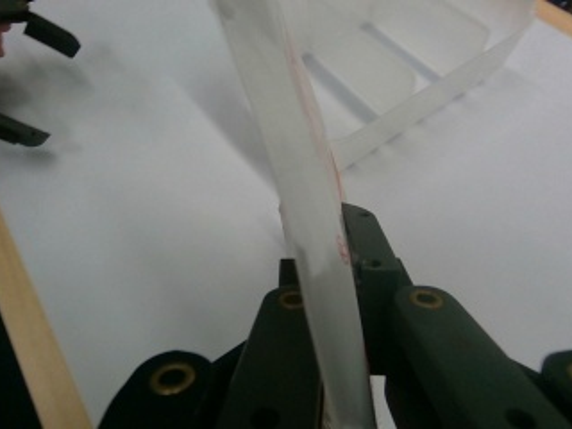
Is the gap between the camera and point (233, 252) smaller than 60 cm? Yes.
How far off is point (136, 361) from whoever took this picture? It's about 24.9 cm away.
How far does the camera sit from point (326, 33)? Approximately 36.1 cm.
Point (326, 33) to point (179, 50), how far? Around 14.5 cm, point to point.
Please identify which of point (138, 288) and point (179, 50) is nearest the camera. Point (138, 288) is closest.
